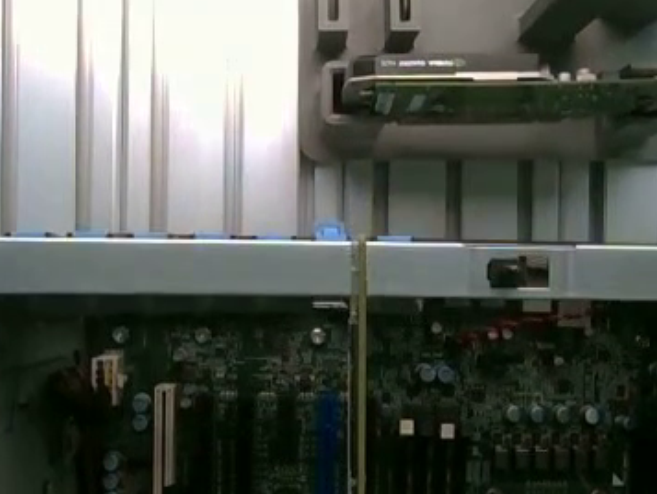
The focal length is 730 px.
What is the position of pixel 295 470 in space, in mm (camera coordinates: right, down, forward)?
(-17, 115, 364)

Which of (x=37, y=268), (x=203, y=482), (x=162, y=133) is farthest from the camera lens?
(x=162, y=133)

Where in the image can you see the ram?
(361, 386)

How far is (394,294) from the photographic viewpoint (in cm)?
22.3

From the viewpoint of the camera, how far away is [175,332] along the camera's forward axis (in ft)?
1.200

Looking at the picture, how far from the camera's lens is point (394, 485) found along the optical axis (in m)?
0.365

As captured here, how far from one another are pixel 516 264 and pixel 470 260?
0.55 inches

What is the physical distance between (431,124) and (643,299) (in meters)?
0.176

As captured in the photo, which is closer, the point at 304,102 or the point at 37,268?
the point at 37,268

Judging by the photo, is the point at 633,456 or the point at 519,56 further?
the point at 633,456

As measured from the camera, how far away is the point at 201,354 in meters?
0.366

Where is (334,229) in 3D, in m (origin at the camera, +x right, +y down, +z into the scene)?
(0.002, -0.006, 0.258)

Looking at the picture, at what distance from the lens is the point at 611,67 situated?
0.402 meters

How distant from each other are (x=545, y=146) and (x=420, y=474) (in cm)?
18.8

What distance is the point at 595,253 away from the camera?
22.8 cm

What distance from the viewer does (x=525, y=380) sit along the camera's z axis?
0.375m

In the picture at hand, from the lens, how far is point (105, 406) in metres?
0.306

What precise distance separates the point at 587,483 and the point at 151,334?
240 mm
